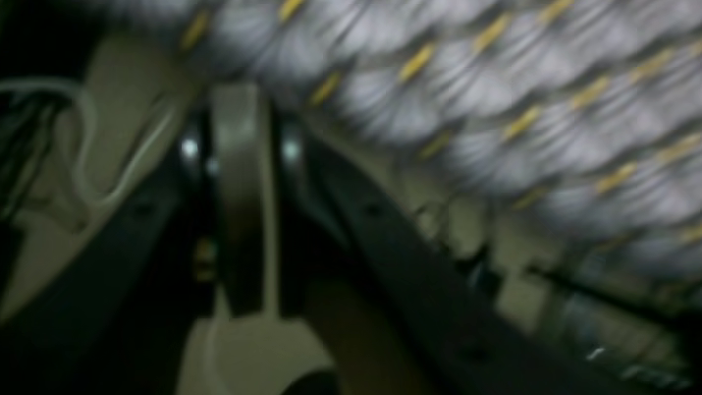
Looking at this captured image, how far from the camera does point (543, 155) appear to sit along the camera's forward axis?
0.560 ft

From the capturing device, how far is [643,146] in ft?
0.602

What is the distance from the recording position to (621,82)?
0.179m

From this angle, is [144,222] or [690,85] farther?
[690,85]

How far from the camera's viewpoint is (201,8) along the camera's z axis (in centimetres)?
13.0

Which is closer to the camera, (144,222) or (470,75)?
(144,222)

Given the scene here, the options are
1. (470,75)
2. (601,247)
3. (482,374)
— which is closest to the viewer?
(482,374)

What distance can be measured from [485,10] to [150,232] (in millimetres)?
122

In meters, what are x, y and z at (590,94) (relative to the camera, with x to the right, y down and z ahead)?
(0.071, -0.031, 0.175)

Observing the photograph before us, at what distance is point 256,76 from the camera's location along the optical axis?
144 mm

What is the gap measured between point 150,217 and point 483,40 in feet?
0.379

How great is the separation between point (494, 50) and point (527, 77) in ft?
0.045

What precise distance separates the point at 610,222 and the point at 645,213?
1.0 centimetres

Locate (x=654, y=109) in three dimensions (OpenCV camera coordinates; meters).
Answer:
(0.093, -0.028, 0.184)

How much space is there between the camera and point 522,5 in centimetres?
16.5

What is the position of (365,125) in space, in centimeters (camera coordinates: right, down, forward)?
(0.4, -2.1, 15.6)

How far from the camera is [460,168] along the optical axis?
6.76 inches

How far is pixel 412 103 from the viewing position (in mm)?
155

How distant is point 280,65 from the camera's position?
0.465ft

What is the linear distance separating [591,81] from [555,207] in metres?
0.040

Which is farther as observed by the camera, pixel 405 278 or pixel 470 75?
pixel 470 75

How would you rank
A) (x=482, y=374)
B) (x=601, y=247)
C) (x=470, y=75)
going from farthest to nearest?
1. (x=601, y=247)
2. (x=470, y=75)
3. (x=482, y=374)

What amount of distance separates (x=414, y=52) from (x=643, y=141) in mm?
82
